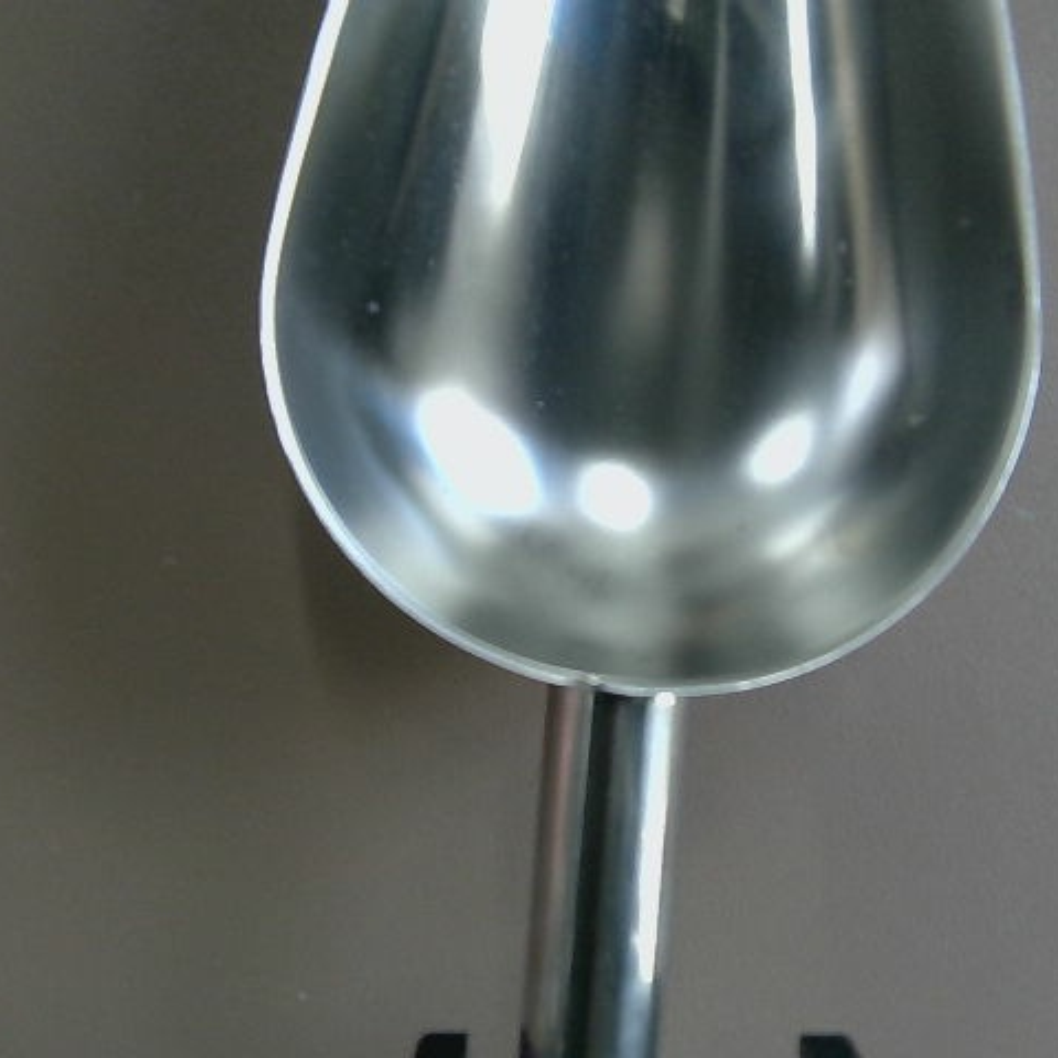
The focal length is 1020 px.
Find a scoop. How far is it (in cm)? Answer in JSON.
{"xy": [653, 331], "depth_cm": 13.3}
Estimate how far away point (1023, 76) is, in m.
0.164
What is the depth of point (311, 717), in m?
0.176
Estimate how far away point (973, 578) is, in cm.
17.4
